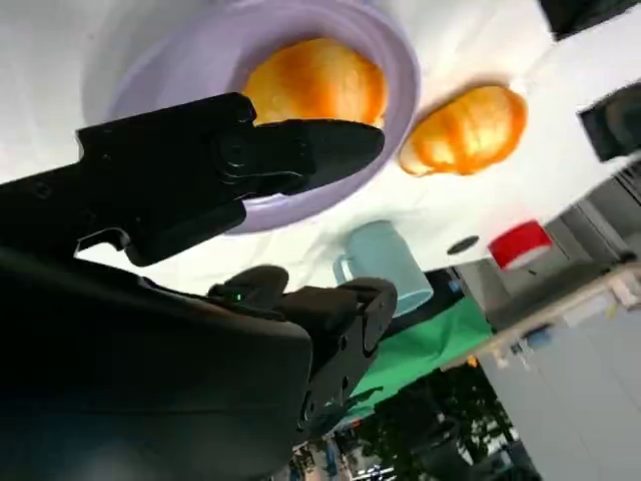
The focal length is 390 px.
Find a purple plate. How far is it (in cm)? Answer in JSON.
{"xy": [207, 59], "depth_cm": 20.3}
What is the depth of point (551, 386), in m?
2.266
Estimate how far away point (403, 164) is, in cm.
34.8
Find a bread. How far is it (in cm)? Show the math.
Location: (314, 79)
Edges: (248, 80), (385, 82)
Span in the image = sqrt((385 - 248)^2 + (82 - 80)^2) = 137 px
Physical span ≈ 7.9 cm
Depth = focal length * physical span / span in the image = 390 * 7.9 / 137 = 22.5 cm
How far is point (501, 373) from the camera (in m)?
2.540
